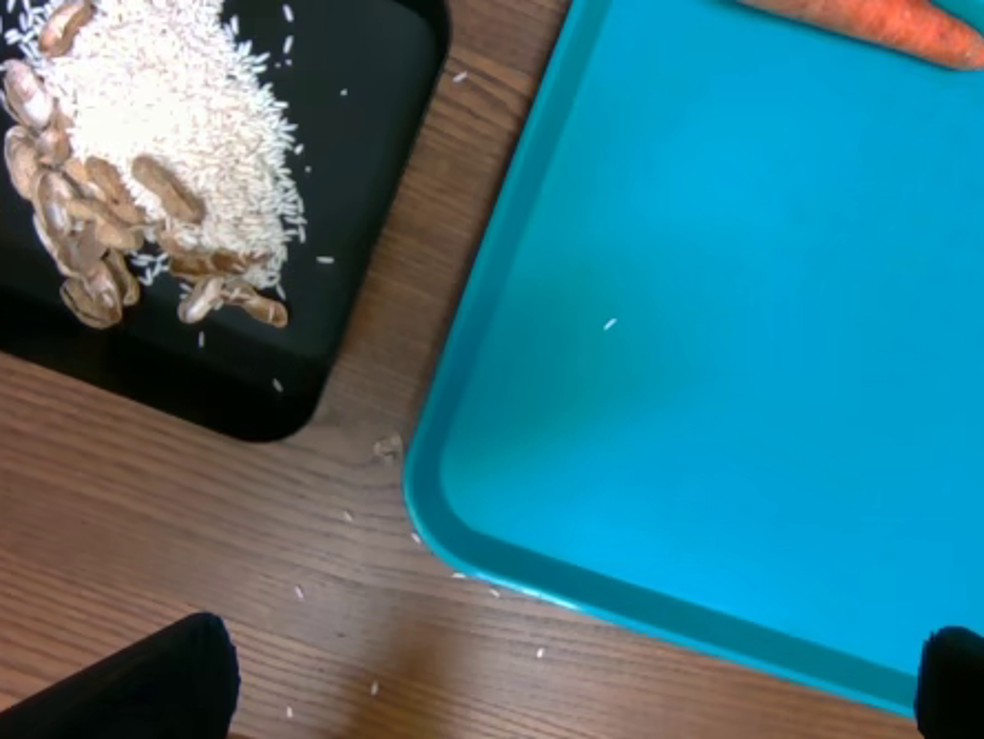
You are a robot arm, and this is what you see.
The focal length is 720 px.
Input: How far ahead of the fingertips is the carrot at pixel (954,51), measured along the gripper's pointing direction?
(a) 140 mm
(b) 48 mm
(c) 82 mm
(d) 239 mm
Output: d
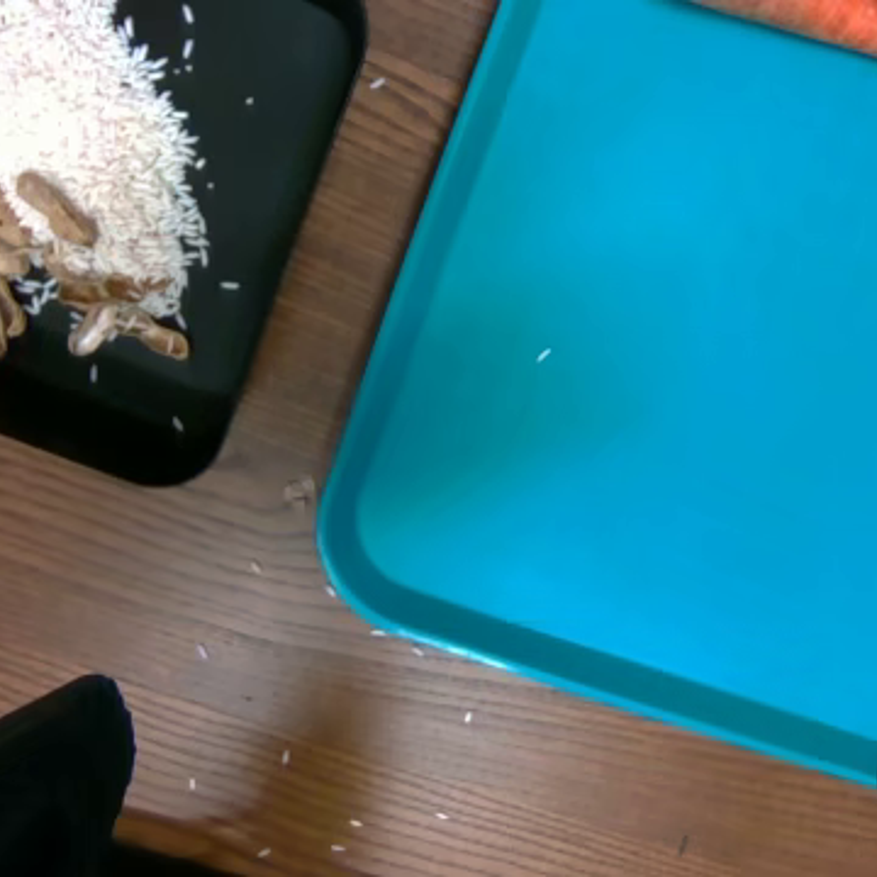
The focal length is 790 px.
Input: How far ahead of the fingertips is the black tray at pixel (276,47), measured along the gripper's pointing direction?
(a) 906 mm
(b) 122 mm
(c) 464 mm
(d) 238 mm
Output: d
